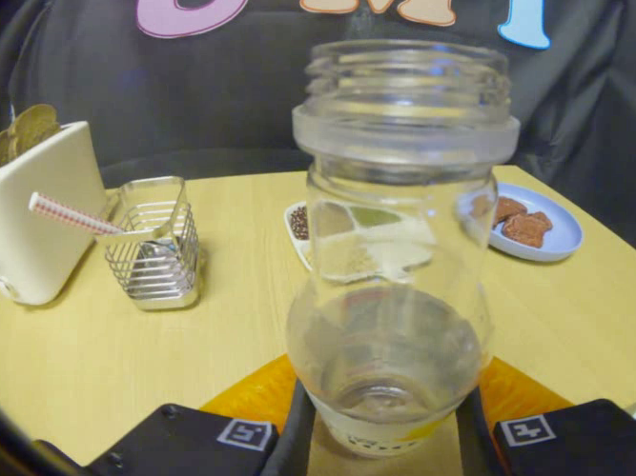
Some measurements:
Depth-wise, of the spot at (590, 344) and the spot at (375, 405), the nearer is the spot at (375, 405).
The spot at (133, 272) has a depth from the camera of 261 mm.
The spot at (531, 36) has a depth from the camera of 499 mm.
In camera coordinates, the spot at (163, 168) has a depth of 610 mm.
